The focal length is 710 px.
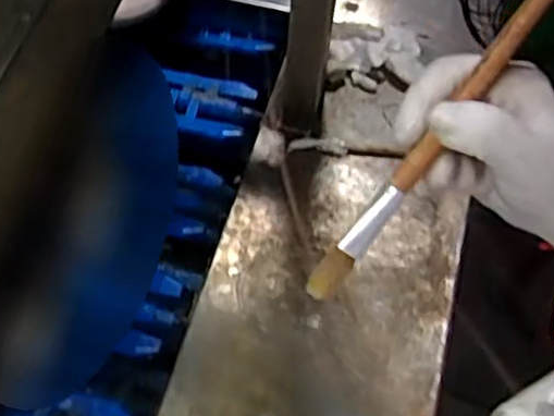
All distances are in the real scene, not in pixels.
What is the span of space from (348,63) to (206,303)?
0.332 m

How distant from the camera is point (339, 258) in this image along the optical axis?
1.169 ft

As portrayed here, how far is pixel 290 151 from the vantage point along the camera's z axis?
2.609 feet

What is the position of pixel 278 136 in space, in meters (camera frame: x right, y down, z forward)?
(0.001, -0.081, 0.806)

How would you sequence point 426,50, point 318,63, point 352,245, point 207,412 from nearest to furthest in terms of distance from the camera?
point 352,245, point 207,412, point 318,63, point 426,50

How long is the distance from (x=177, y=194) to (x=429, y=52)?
348mm

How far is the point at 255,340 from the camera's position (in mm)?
679

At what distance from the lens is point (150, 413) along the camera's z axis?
2.918 ft

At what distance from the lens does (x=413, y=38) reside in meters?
0.868

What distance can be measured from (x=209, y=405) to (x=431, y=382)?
203 mm

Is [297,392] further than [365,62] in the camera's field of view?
No

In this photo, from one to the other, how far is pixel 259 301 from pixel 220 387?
9.3 cm

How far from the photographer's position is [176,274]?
38.90 inches

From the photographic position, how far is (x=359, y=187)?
0.779m

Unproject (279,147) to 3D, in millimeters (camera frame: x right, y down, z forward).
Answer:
(2, -68, 799)

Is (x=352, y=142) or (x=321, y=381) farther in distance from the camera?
(x=352, y=142)

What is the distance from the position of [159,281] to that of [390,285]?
0.794 feet

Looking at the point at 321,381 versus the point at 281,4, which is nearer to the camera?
the point at 321,381

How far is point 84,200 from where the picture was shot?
78.8 cm

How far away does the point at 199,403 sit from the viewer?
2.134 ft

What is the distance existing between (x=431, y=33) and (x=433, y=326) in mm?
381

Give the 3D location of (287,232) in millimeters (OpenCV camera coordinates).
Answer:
(11, 25, 747)

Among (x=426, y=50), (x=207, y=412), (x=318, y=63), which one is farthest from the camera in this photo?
(x=426, y=50)
